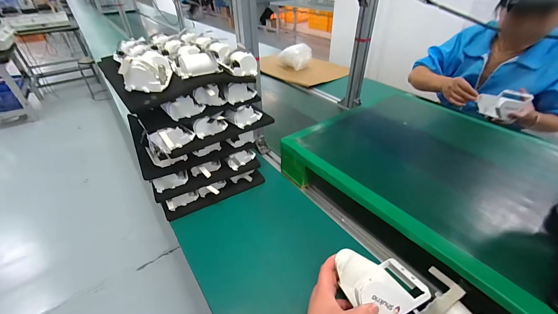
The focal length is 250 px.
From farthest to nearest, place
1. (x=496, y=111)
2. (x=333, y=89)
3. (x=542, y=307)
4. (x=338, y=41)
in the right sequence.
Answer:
(x=338, y=41), (x=333, y=89), (x=496, y=111), (x=542, y=307)

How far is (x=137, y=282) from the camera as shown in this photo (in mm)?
1217

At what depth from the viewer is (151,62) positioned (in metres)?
0.457

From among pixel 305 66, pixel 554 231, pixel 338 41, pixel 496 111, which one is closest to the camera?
pixel 554 231

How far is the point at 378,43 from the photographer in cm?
181.2

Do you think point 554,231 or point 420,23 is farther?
point 420,23

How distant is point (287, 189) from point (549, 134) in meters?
0.900

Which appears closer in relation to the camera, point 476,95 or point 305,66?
point 476,95

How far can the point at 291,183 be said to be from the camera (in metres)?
0.654

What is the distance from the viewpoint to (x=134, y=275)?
1226 millimetres

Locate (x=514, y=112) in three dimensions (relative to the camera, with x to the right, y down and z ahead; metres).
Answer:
(0.715, -0.135, 0.756)

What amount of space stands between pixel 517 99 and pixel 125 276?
1730 millimetres

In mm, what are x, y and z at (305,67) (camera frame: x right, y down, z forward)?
(145, -484, 1344)

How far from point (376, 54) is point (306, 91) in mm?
1028

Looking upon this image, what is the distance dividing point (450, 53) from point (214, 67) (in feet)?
3.183

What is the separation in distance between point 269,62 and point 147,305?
4.592 ft

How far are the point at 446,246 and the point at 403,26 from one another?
1.623 m

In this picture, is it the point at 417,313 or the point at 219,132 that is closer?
the point at 417,313

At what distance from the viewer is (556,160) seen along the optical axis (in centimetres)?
55.8

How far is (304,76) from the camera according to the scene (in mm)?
1261

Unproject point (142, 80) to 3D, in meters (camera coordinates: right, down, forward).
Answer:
(-0.239, -0.133, 0.434)

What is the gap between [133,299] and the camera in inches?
46.39

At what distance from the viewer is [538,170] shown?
21.80 inches
